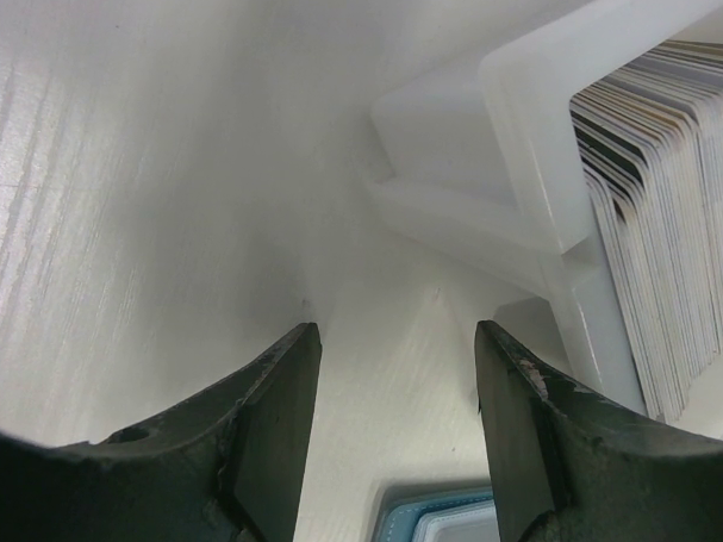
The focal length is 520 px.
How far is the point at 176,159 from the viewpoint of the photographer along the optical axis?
0.421ft

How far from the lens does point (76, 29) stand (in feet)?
0.375

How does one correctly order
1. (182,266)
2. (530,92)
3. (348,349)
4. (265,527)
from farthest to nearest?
(348,349) → (182,266) → (265,527) → (530,92)

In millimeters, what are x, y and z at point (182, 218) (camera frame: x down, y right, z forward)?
(-13, -44, 132)

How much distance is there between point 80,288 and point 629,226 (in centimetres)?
12.1

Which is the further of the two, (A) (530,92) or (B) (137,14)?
(B) (137,14)

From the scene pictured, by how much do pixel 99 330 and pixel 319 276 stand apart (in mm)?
57

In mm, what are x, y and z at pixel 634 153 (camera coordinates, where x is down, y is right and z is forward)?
(-20, 46, 83)

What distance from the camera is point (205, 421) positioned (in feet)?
0.265

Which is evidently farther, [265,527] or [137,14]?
[137,14]

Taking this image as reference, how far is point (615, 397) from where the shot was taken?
93 mm

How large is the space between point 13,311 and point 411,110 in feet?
0.336

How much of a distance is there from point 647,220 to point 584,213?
15 mm

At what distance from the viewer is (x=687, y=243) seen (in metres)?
0.090

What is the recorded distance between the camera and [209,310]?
0.141 metres

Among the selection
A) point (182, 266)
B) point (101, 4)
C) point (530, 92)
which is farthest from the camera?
point (182, 266)

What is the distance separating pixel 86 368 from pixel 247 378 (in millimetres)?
57

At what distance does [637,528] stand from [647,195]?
5.4cm

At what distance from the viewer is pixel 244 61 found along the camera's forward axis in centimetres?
12.8

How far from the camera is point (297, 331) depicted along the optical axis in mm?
133

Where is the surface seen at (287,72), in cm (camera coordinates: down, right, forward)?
(-5.1, -1.9, 13.2)

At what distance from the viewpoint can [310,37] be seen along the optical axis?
0.132m

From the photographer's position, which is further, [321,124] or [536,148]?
[321,124]
